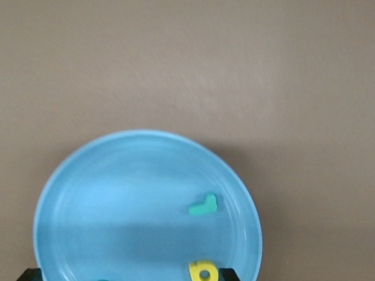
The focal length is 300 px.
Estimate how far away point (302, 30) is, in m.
0.239
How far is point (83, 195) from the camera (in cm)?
27.1
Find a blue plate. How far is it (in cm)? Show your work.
Location: (132, 182)
Opposite edges: (33, 236), (262, 236)
Apparent size = 262 - 33 = 229 px
Actual size ≈ 19.5 cm
Depth = focal length * actual size / apparent size = 300 * 19.5 / 229 = 25.5 cm
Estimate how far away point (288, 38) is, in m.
0.241
